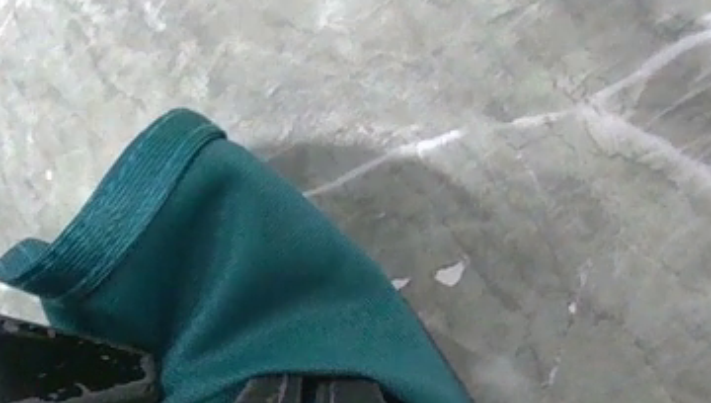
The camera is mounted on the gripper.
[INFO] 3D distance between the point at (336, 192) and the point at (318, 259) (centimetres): 2
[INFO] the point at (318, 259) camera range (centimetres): 14
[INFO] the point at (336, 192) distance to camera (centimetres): 16
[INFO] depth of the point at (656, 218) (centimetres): 13
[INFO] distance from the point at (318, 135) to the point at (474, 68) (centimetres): 3
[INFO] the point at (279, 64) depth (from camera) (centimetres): 17
